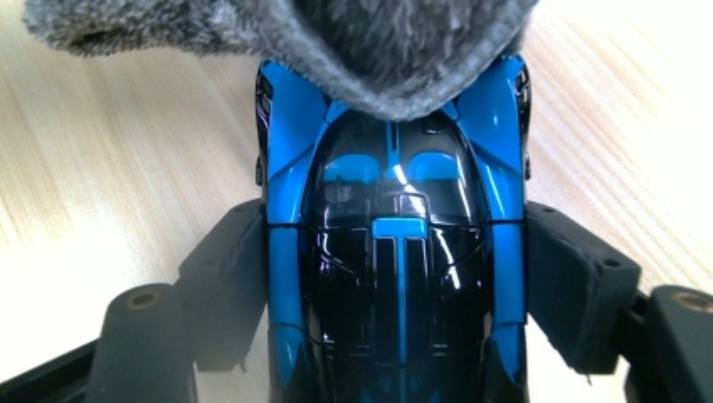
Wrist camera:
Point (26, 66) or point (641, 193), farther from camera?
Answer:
point (26, 66)
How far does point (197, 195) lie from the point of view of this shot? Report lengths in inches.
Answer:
6.1
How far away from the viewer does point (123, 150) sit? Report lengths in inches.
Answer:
6.4
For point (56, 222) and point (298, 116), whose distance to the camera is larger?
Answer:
point (56, 222)
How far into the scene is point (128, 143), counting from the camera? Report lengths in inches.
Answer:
6.4
